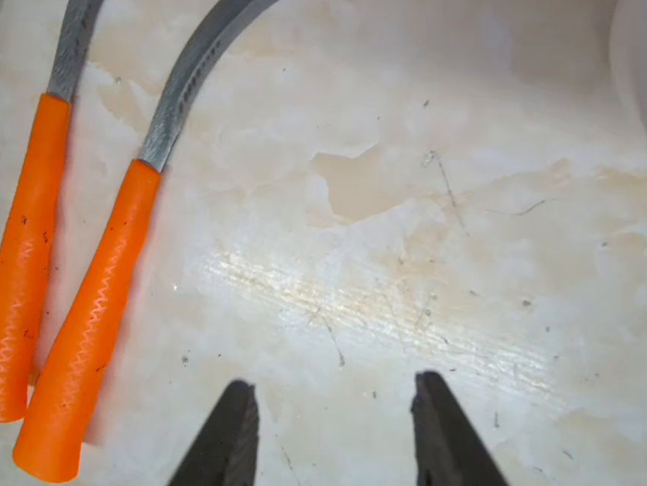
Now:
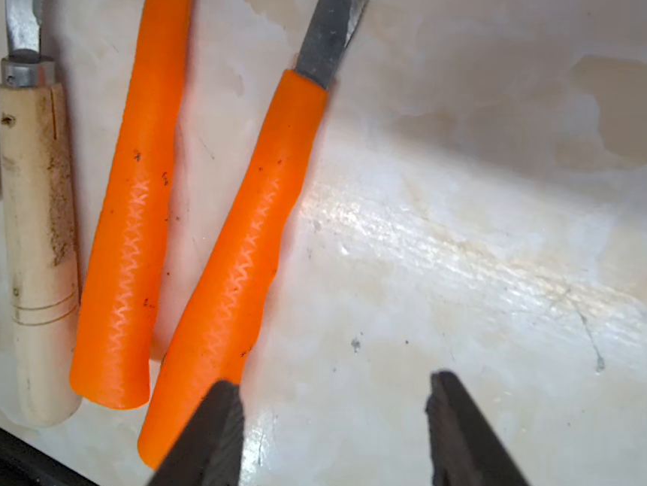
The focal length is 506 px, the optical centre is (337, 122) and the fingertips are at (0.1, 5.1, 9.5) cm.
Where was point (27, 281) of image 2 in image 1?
out of view
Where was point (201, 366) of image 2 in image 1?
[67, 382]
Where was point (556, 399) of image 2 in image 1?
[317, 390]
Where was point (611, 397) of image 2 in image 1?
[350, 385]
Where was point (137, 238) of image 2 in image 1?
[21, 283]
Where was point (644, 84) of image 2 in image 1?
[351, 171]
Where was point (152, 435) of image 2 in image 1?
[28, 445]
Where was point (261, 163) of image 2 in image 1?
[113, 225]
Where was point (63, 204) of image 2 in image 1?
out of view
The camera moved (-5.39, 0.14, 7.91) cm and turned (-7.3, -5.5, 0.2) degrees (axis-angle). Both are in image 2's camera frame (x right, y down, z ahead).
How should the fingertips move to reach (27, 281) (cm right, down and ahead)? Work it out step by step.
Same point in image 1: out of view, so can't triangulate
Estimated depth ~ 18.8 cm
Right of the camera ~ -11.5 cm
Down from the camera ~ 5.5 cm
Offset = (right, down, depth) - fingertips = (-11.5, 5.5, 18.8) - (0.1, 5.1, 9.5) = (-11.6, 0.4, 9.3) cm
Between the fingers? no
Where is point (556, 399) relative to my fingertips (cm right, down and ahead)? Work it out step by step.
Same point in image 1: (317, 390)
Lens distortion: small
With the camera's turn undone = (317, 390) rotated by (7.3, 5.5, -0.2) degrees = (366, 312)
Parallax in x = 366 - 556 = -190 px
Pixels from centre = 366 - 337 = 29 px
Depth = (focal length * move right - pixels from centre * move ahead) / parallax = (506 * (-5.39) - 29 * 7.91) / (-190) = (-2727.34 - 229.39) / (-190) = -2956.73 / (-190) = 15.6 cm
Right of the camera ~ 6.8 cm
Down from the camera ~ 8.0 cm
Offset = (right, down, depth) - fingertips = (6.8, 8.0, 15.6) - (0.1, 5.1, 9.5) = (6.7, 2.9, 6.1) cm
Between the fingers? no
